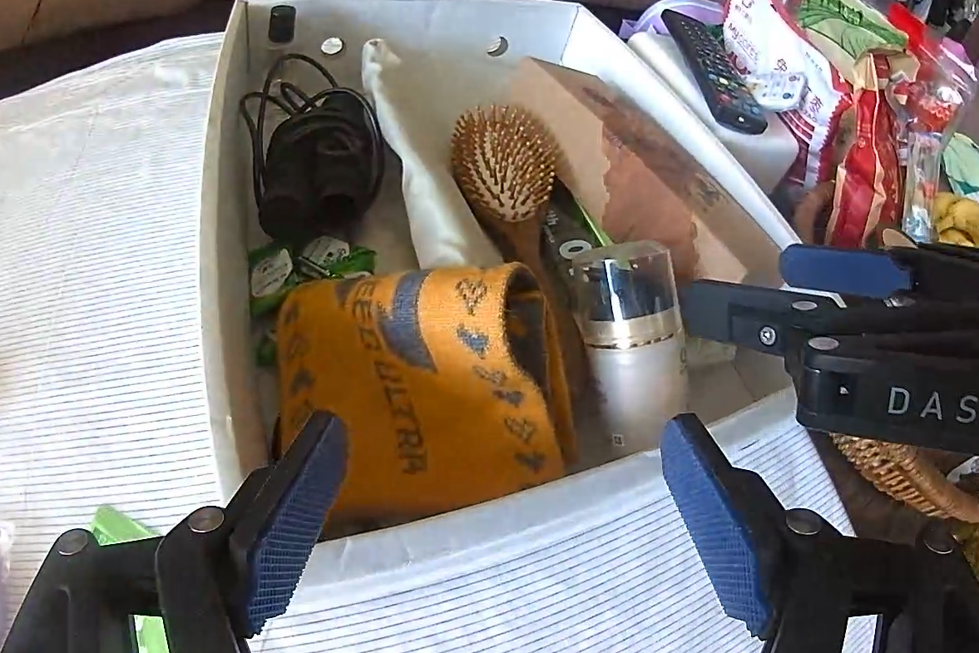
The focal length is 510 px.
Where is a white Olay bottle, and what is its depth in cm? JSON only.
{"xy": [629, 315], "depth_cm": 21.9}
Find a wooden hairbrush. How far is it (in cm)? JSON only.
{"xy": [504, 150], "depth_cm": 32.2}
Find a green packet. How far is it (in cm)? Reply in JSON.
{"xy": [277, 270], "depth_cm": 26.7}
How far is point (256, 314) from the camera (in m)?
0.25
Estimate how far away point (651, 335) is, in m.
0.22
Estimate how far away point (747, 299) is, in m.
0.14
